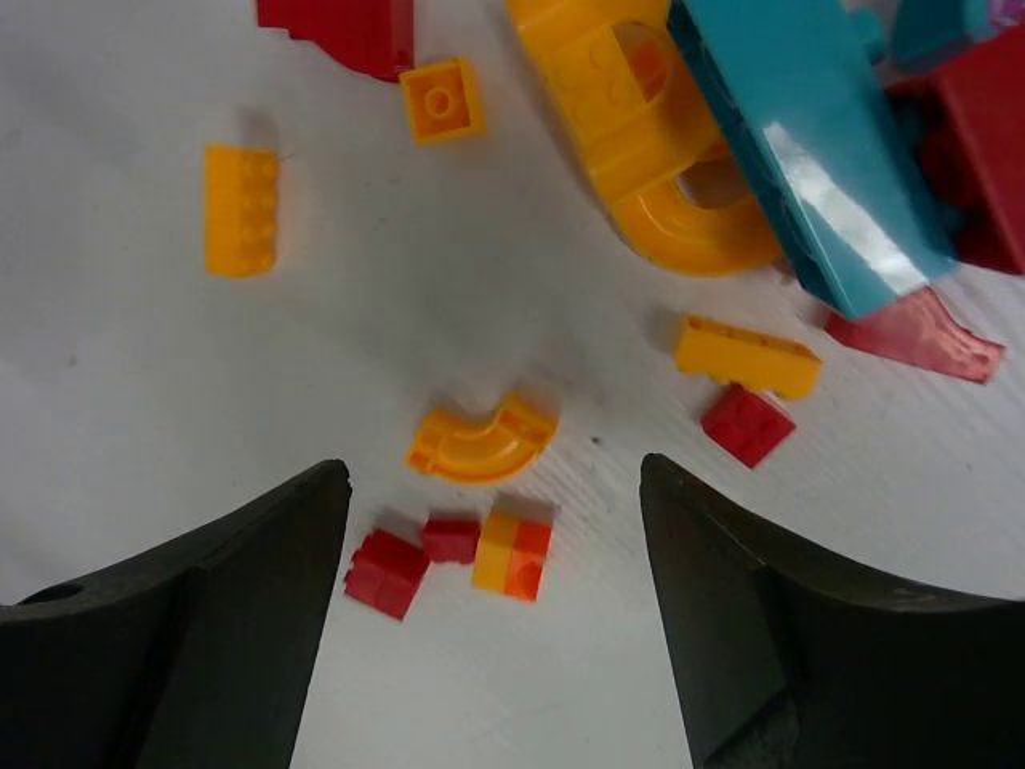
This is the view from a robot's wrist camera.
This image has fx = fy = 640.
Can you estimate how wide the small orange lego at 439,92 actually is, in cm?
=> 1.7 cm
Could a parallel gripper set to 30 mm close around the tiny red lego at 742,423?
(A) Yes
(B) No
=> A
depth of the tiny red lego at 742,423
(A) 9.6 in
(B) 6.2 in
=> B
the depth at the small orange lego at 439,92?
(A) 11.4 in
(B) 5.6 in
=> B
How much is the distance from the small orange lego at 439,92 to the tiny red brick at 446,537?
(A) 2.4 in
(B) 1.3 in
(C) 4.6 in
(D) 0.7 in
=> C
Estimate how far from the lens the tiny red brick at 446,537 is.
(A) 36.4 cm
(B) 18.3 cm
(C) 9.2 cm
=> B
